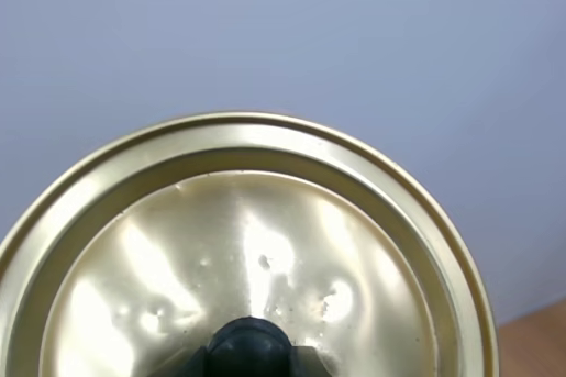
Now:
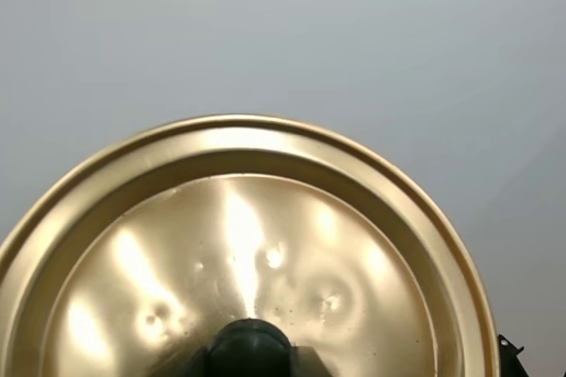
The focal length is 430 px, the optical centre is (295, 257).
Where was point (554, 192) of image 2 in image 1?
[522, 114]
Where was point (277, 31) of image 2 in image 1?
out of view
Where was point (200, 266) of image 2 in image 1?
moved
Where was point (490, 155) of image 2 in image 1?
[466, 58]
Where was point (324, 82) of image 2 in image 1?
out of view
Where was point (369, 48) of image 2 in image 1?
out of view
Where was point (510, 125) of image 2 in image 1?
[494, 17]
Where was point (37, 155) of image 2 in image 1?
out of view
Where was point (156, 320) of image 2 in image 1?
moved
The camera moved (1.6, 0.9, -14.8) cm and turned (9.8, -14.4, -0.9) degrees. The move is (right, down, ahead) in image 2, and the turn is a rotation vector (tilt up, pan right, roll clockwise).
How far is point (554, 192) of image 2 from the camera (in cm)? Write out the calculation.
Match in image 1: (522, 114)
Lens distortion: small
With the camera's turn undone = (522, 114) rotated by (-9.8, 14.4, 0.9) degrees = (672, 178)
Disparity in x = 672 - 554 = 118 px
Pixels from centre = 672 - 295 = 377 px
Depth = (focal length * move right - pixels from centre * move ahead) / disparity = (430 * 1.6 - 377 * (-14.8)) / 118 = (688 - (-5579.6)) / 118 = 6267.6 / 118 = 53.1 cm
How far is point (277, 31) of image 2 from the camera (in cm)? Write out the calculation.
Match in image 1: out of view, so can't triangulate
Depth by eye ~ 39.2 cm
